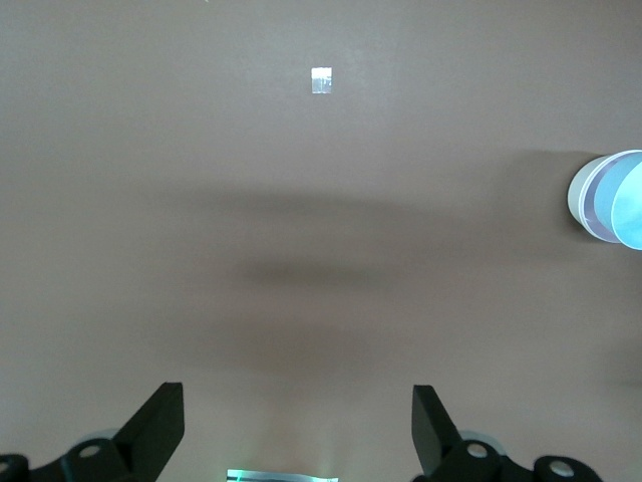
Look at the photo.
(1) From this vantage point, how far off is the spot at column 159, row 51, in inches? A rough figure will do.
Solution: 19
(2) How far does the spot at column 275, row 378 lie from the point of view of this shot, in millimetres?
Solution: 612
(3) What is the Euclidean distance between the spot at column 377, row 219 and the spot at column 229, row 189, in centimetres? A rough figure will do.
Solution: 21
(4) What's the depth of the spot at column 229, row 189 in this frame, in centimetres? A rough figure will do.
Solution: 52
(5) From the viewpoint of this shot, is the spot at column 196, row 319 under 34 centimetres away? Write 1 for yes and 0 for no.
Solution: 0
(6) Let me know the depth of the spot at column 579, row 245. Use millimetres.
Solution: 555
